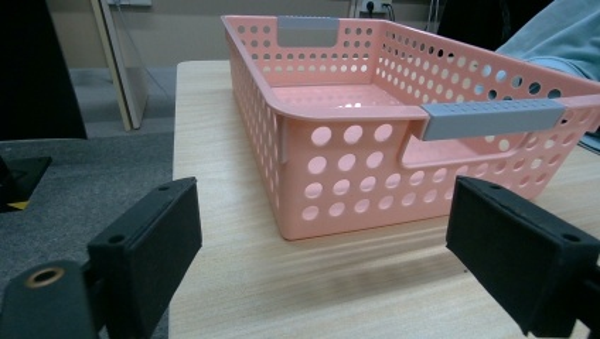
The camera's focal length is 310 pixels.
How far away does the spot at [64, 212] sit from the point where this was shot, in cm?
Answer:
110.0
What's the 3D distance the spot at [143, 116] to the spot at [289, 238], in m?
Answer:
1.907
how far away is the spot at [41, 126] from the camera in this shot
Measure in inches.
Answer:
44.3
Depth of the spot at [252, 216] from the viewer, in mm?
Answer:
192
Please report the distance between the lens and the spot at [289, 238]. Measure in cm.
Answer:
17.1
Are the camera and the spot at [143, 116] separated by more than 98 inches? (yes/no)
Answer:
No.
